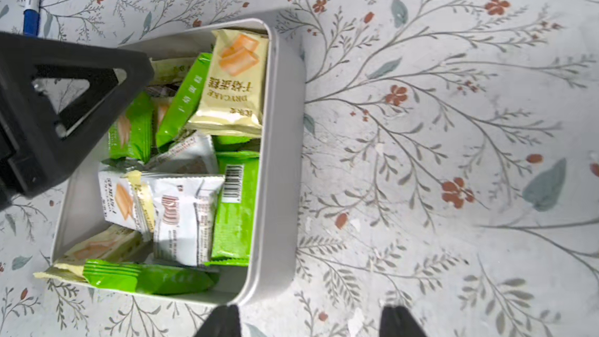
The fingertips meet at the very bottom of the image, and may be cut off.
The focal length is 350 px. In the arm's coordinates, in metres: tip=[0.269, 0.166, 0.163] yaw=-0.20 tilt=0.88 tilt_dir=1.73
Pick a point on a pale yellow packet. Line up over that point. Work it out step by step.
Pale yellow packet: at (228, 113)
Going straight down, the gripper lands at: (407, 285)
Offset right in the image ≈ -0.103 m
Offset up in the image ≈ 0.102 m
Image right, in the arm's axes = (cos(yaw), sin(yaw)) = (cos(-0.20), sin(-0.20)) = (0.980, -0.199)
Image up, in the arm's axes = (-sin(yaw), cos(yaw)) = (0.199, 0.980)
Move = offset right × image right + offset up × image up = -0.103 × (0.980, -0.199) + 0.102 × (0.199, 0.980) = (-0.081, 0.120) m
Target = tip + move = (0.269, 0.166) + (-0.081, 0.120) = (0.188, 0.286) m
Distance to move = √((-0.081)² + 0.120²) = 0.145 m
Lined up before moving (within 0.02 m)? 0.145 ≥ 0.02, so no
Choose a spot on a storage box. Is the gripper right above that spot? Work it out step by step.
Storage box: at (252, 282)
Going straight down, the gripper lands at: (407, 285)
Offset right in the image ≈ -0.082 m
Offset up in the image ≈ 0.002 m
Image right, in the arm's axes = (cos(yaw), sin(yaw)) = (cos(-0.20), sin(-0.20)) = (0.980, -0.199)
Image up, in the arm's axes = (-sin(yaw), cos(yaw)) = (0.199, 0.980)
Move = offset right × image right + offset up × image up = -0.082 × (0.980, -0.199) + 0.002 × (0.199, 0.980) = (-0.080, 0.018) m
Target = tip + move = (0.269, 0.166) + (-0.080, 0.018) = (0.189, 0.184) m
Distance to move = √((-0.080)² + 0.018²) = 0.082 m
Lined up (within 0.02 m)? 0.082 ≥ 0.02, so no
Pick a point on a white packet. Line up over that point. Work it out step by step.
White packet: at (185, 197)
Going straight down, the gripper lands at: (407, 285)
Offset right in the image ≈ -0.133 m
Offset up in the image ≈ 0.051 m
Image right, in the arm's axes = (cos(yaw), sin(yaw)) = (cos(-0.20), sin(-0.20)) = (0.980, -0.199)
Image up, in the arm's axes = (-sin(yaw), cos(yaw)) = (0.199, 0.980)
Move = offset right × image right + offset up × image up = -0.133 × (0.980, -0.199) + 0.051 × (0.199, 0.980) = (-0.120, 0.076) m
Target = tip + move = (0.269, 0.166) + (-0.120, 0.076) = (0.149, 0.242) m
Distance to move = √((-0.120)² + 0.076²) = 0.142 m
Lined up before moving (within 0.02 m)? 0.142 ≥ 0.02, so no
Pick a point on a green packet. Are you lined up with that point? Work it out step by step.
Green packet: at (182, 109)
Going straight down, the gripper lands at: (407, 285)
Offset right in the image ≈ -0.147 m
Offset up in the image ≈ 0.112 m
Image right, in the arm's axes = (cos(yaw), sin(yaw)) = (cos(-0.20), sin(-0.20)) = (0.980, -0.199)
Image up, in the arm's axes = (-sin(yaw), cos(yaw)) = (0.199, 0.980)
Move = offset right × image right + offset up × image up = -0.147 × (0.980, -0.199) + 0.112 × (0.199, 0.980) = (-0.122, 0.139) m
Target = tip + move = (0.269, 0.166) + (-0.122, 0.139) = (0.147, 0.305) m
Distance to move = √((-0.122)² + 0.139²) = 0.185 m
Lined up (within 0.02 m)? 0.185 ≥ 0.02, so no
